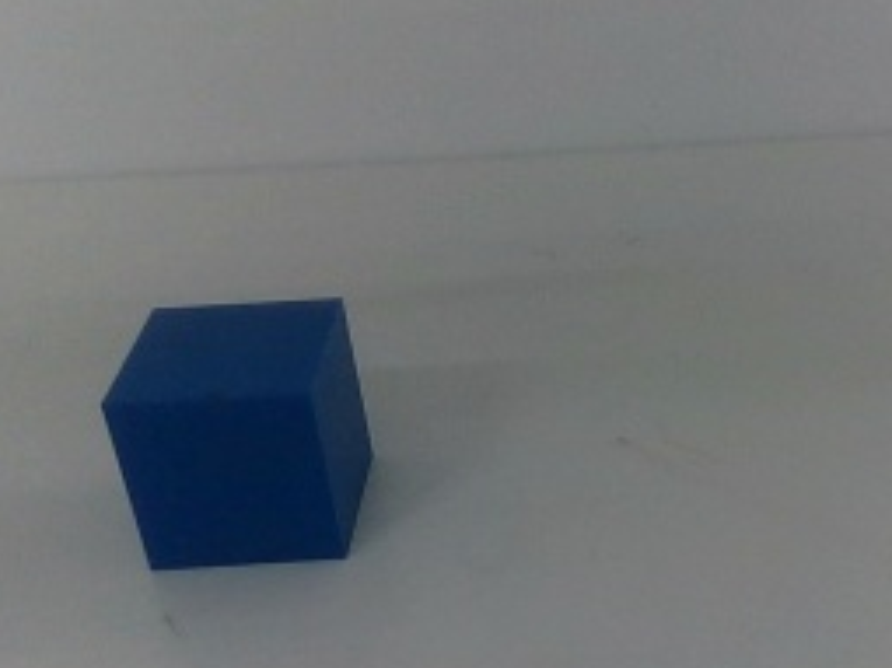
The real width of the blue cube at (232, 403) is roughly 0.068 m.
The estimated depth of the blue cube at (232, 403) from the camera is 0.383 m.
